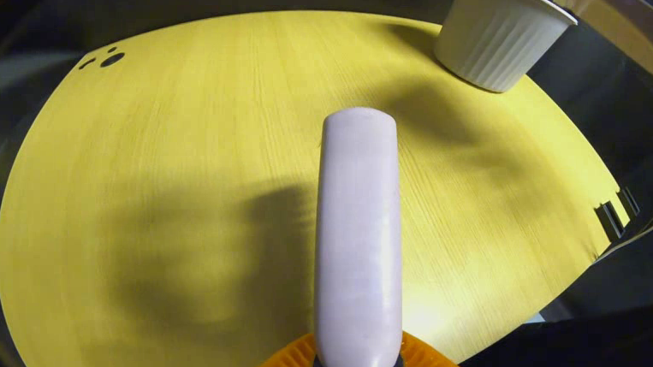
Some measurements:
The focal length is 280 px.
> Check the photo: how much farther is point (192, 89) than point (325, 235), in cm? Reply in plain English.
It's 14.3 cm farther away.
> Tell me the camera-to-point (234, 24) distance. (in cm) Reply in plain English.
Maybe 33.1 cm.
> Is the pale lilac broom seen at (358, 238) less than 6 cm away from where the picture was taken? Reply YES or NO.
NO
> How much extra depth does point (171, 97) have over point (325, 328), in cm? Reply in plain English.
It's 15.3 cm deeper.
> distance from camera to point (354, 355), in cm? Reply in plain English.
Estimated at 9.0 cm.
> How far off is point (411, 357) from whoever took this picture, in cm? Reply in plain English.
9.7 cm from the camera.
